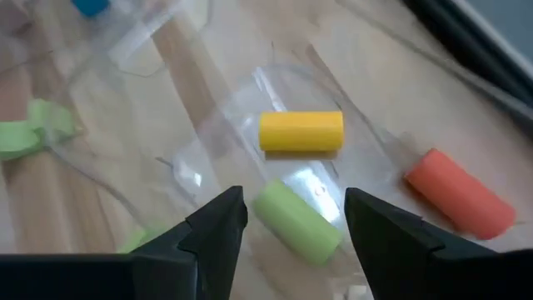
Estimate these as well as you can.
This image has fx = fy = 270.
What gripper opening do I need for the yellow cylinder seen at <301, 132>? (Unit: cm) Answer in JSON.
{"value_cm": 2.9}
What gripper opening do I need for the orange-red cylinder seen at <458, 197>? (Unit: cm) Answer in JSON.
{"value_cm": 3.3}
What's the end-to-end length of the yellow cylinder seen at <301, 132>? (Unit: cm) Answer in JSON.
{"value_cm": 6.1}
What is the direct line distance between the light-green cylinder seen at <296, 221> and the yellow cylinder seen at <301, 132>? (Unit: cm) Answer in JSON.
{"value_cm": 6.5}
